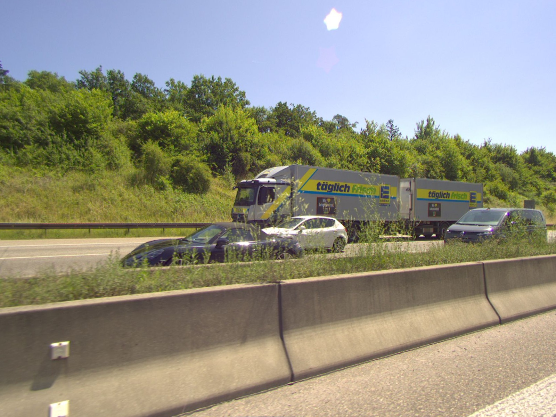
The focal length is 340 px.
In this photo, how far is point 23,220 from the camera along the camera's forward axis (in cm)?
1642

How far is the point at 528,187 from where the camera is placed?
67.2m

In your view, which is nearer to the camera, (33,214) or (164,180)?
(33,214)

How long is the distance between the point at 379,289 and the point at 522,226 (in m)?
7.03

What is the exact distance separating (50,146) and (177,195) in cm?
995

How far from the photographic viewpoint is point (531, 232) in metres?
8.11

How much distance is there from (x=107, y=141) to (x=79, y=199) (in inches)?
269

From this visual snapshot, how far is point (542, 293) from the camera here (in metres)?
5.80

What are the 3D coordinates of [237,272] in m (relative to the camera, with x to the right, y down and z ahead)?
(-0.43, 0.65, 3.58)

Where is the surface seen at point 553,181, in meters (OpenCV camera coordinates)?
(57.33, -5.42, 73.47)

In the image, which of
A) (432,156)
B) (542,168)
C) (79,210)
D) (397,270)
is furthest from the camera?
(542,168)

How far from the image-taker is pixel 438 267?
4.56m

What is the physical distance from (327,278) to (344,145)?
38.7 metres

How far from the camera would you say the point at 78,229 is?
1789cm

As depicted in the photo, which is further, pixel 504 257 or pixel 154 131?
pixel 154 131

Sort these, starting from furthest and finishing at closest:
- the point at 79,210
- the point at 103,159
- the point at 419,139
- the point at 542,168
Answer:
1. the point at 542,168
2. the point at 419,139
3. the point at 103,159
4. the point at 79,210

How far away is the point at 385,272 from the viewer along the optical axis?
4005mm

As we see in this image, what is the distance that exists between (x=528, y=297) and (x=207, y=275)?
5146 mm

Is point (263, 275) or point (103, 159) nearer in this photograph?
point (263, 275)

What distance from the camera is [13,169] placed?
22.1 meters

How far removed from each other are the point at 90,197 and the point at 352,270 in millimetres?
22668

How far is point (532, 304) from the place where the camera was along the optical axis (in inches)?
216

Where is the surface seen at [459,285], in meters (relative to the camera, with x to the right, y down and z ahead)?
(2.50, 1.02, 4.79)
